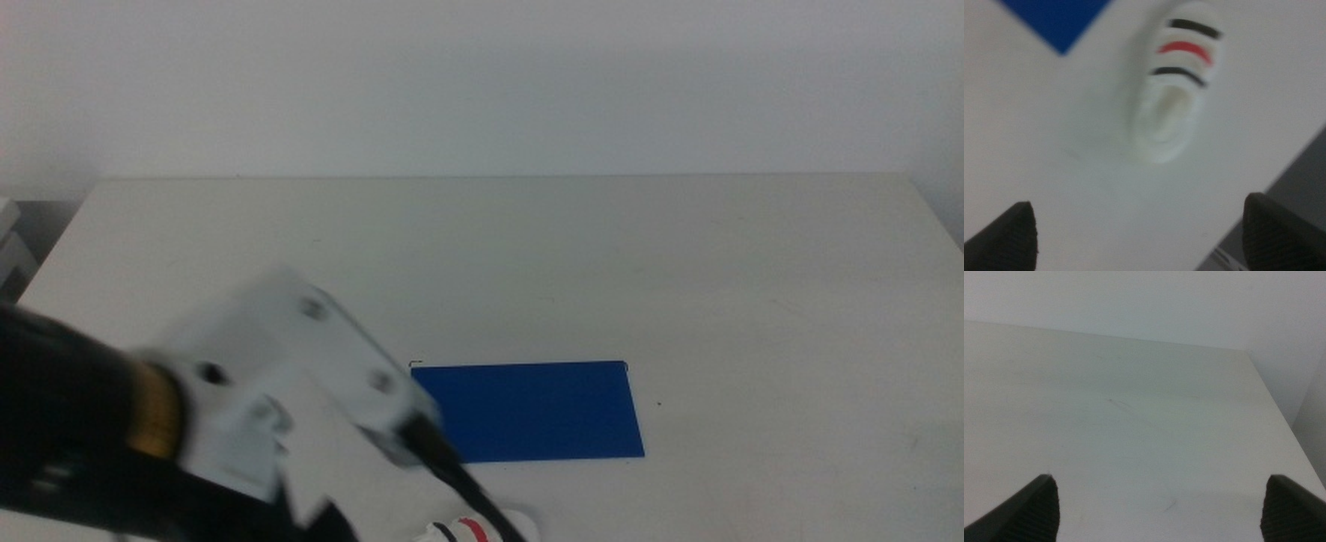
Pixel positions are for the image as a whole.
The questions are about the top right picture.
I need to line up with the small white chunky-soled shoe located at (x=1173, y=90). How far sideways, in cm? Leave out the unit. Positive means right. +2.6
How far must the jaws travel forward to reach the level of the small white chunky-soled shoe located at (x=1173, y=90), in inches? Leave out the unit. 5.7
